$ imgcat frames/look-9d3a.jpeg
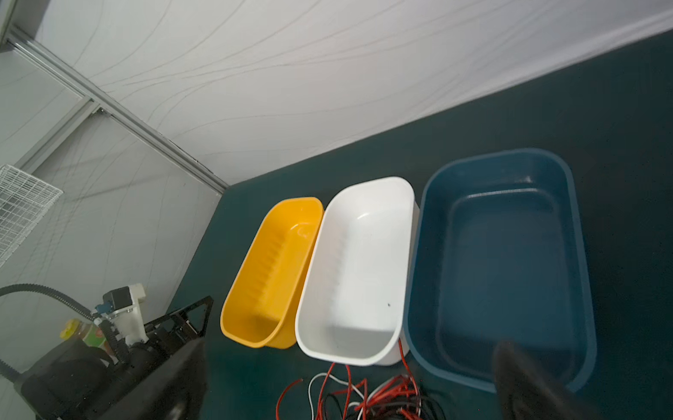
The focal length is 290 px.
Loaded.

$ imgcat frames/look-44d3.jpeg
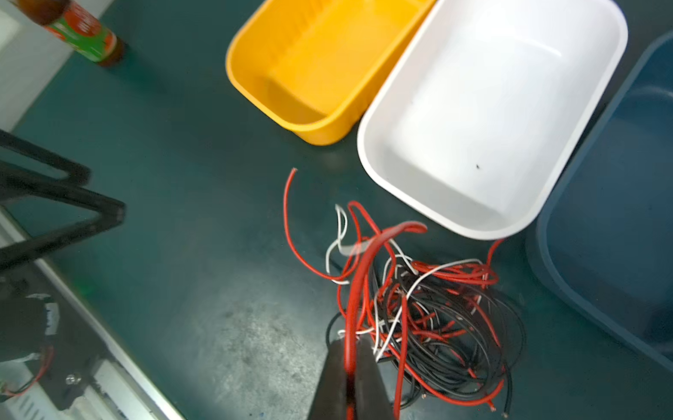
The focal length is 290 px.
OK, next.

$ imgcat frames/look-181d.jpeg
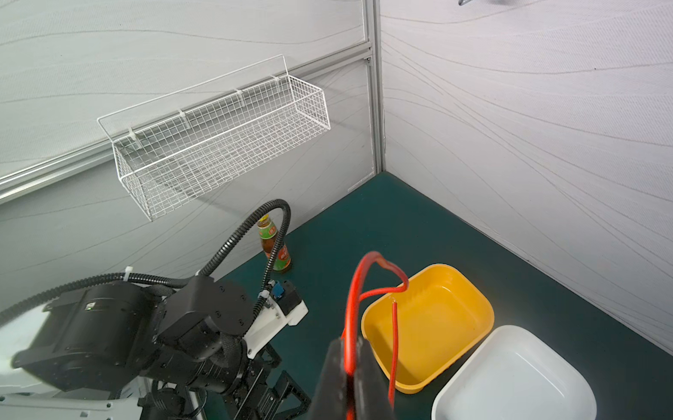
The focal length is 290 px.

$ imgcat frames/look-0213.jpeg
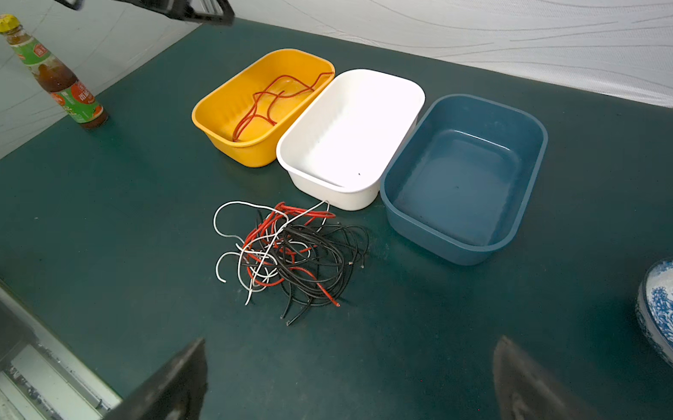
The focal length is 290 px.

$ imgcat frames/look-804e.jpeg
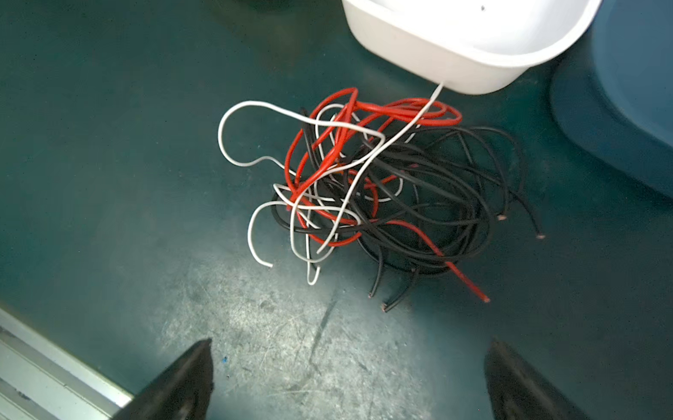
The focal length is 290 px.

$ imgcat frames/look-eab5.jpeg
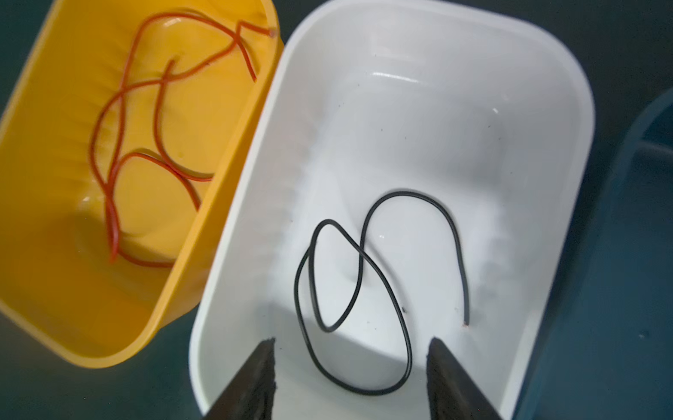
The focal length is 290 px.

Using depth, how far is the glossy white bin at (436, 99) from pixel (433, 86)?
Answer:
approx 8 millimetres
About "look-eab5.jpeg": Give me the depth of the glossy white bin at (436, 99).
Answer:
I'd say 198 millimetres.
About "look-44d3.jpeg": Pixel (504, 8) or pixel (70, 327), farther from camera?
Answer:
Pixel (70, 327) is further.
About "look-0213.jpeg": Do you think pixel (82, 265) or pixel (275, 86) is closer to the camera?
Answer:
I'd say pixel (82, 265).
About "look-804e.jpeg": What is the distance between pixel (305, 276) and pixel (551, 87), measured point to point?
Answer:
~228 millimetres
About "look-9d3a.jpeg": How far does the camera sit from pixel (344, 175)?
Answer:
Estimated at 625 millimetres.
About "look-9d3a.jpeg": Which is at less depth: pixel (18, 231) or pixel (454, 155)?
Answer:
Pixel (454, 155) sits closer.
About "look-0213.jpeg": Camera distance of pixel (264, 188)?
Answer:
I'd estimate 469 millimetres.
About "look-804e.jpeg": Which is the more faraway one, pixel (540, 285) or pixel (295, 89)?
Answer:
pixel (295, 89)
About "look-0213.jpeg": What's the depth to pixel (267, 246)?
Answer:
Looks like 388 millimetres.
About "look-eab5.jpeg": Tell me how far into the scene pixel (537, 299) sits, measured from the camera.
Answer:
Roughly 133 millimetres.
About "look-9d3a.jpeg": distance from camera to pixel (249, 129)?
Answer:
Depth: 743 millimetres.
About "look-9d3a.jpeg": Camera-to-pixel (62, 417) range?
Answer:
Approximately 377 millimetres.
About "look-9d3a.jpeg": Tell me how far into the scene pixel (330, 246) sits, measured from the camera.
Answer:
That's 481 millimetres.
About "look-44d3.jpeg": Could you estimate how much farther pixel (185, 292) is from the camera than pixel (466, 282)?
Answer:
96 millimetres more distance.
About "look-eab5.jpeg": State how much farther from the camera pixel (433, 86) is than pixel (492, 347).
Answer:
About 39 millimetres further away.
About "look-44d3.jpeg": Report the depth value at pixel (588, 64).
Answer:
The depth is 257 millimetres.
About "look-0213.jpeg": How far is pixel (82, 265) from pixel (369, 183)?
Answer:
My estimate is 417 millimetres.
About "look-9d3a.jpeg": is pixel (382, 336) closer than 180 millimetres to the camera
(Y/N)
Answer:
N
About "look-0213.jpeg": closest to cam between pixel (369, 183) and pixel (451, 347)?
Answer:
Looks like pixel (451, 347).
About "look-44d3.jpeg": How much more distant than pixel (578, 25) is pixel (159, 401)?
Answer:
About 71 millimetres further away.
